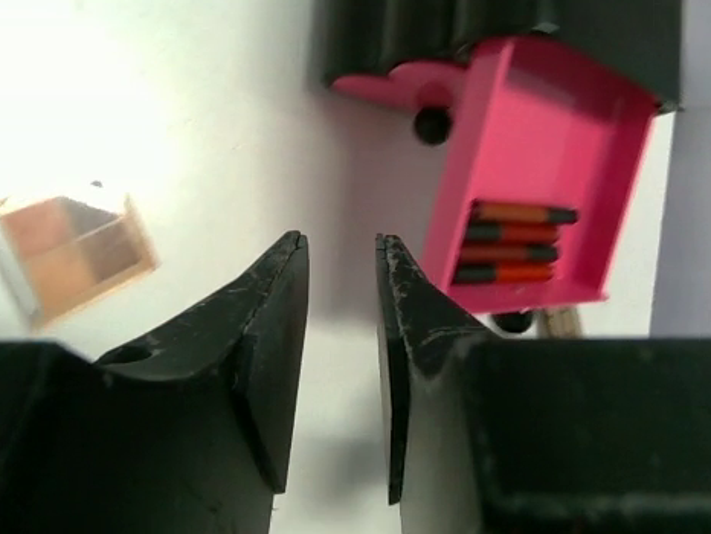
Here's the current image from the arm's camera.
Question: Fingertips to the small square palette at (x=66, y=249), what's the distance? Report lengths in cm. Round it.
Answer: roughly 22 cm

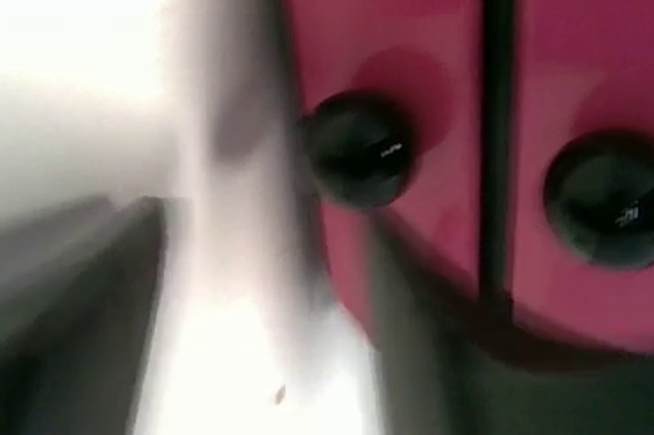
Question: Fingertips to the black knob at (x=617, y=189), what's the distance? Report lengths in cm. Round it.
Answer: roughly 7 cm

